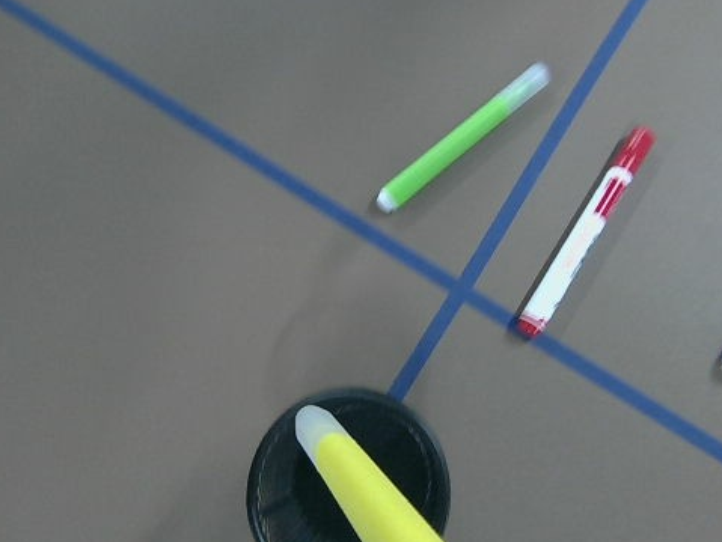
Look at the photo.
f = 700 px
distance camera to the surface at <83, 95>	0.48 m
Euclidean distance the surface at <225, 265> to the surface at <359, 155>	0.11 m
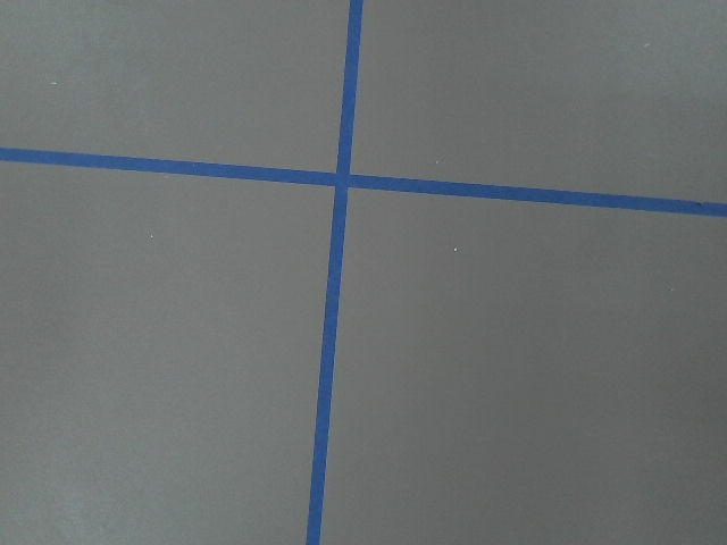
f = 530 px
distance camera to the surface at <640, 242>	0.39 m
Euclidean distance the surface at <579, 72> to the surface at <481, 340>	0.21 m
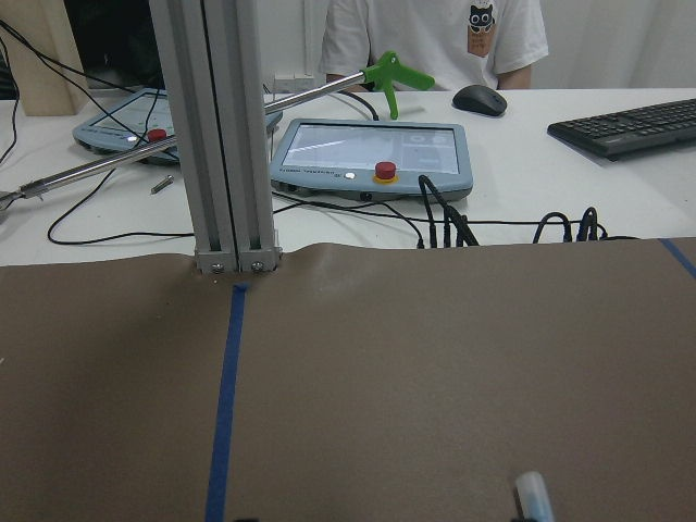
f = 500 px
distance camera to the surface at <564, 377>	0.35 m
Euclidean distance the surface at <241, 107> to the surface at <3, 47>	0.80 m
